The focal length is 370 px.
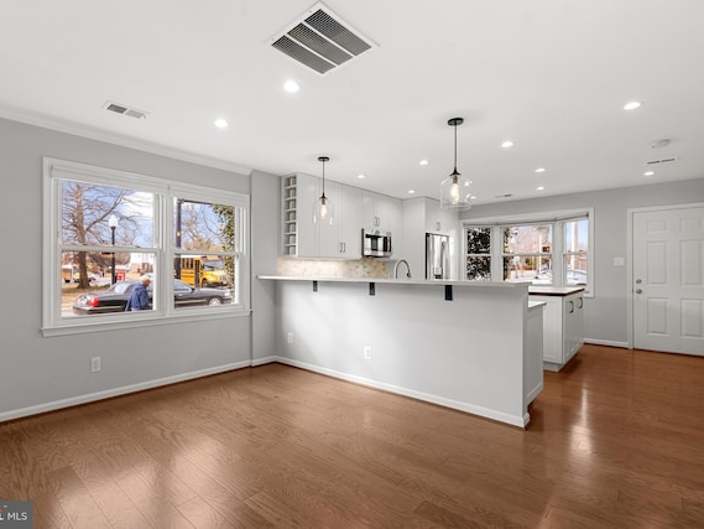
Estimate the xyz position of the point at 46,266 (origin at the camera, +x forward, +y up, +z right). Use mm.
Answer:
(3065, -19, -2568)

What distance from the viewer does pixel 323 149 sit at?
3.92m

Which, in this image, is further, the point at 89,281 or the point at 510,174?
the point at 510,174

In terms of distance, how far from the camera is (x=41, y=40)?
201 cm

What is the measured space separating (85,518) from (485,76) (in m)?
3.32

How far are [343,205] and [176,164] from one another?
2.39 meters

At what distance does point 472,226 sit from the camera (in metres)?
7.46

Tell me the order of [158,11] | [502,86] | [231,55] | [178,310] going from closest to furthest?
[158,11] < [231,55] < [502,86] < [178,310]

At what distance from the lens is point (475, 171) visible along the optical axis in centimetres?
480

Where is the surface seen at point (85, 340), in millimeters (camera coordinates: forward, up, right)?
(3294, -677, -2396)

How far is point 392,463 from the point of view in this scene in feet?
7.61

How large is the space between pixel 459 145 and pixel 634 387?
9.92ft

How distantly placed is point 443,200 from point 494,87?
0.89 m

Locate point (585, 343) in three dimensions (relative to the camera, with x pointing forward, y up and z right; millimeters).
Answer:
(6029, -1255, 3708)

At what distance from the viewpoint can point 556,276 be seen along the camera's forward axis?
6.59 m

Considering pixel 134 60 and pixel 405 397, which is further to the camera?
pixel 405 397

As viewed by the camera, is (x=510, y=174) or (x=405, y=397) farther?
(x=510, y=174)

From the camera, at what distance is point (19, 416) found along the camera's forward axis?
2926 mm

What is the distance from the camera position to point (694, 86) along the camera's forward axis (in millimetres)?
2590

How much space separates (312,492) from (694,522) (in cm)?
186

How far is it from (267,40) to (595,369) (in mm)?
4854

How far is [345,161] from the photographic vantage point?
4413 millimetres

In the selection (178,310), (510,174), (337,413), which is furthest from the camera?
(510,174)
